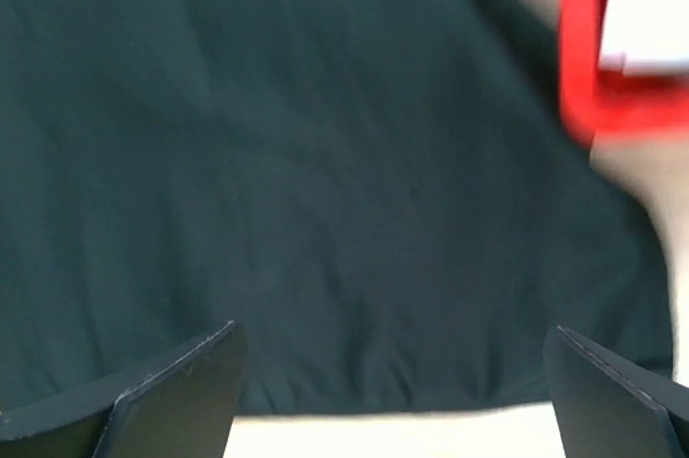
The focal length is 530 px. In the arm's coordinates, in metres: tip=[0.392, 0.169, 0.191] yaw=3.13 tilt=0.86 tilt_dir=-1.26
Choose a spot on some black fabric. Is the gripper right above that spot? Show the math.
Black fabric: pixel (311, 147)
Where the gripper would land: (497, 286)
Gap right in the picture ≈ -0.119 m
Gap up in the picture ≈ 0.086 m
Picture right, in the arm's axes = (cos(yaw), sin(yaw)) = (cos(3.13), sin(3.13)) = (-1.000, 0.012)
Picture up, in the arm's axes = (-sin(yaw), cos(yaw)) = (-0.012, -1.000)
Move = gap right * picture right + gap up * picture up = -0.119 * (-1.000, 0.012) + 0.086 * (-0.012, -1.000) = (0.118, -0.087) m
New position = tip + move = (0.392, 0.169) + (0.118, -0.087) = (0.510, 0.082) m
Distance to move = sqrt(0.118^2 + (-0.087)^2) = 0.147 m
Lined up (within 0.02 m)? 0.147 >= 0.02, so no
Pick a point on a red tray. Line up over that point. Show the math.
Red tray: pixel (609, 106)
Where the gripper would land: (497, 286)
Gap right in the picture ≈ 0.058 m
Gap up in the picture ≈ 0.082 m
Picture right, in the arm's axes = (cos(yaw), sin(yaw)) = (cos(3.13), sin(3.13)) = (-1.000, 0.012)
Picture up, in the arm's axes = (-sin(yaw), cos(yaw)) = (-0.012, -1.000)
Move = gap right * picture right + gap up * picture up = 0.058 * (-1.000, 0.012) + 0.082 * (-0.012, -1.000) = (-0.059, -0.081) m
New position = tip + move = (0.392, 0.169) + (-0.059, -0.081) = (0.333, 0.088) m
Distance to move = sqrt((-0.059)^2 + (-0.081)^2) = 0.100 m
Lined up to begin with (within 0.02 m)? 0.100 >= 0.02, so no
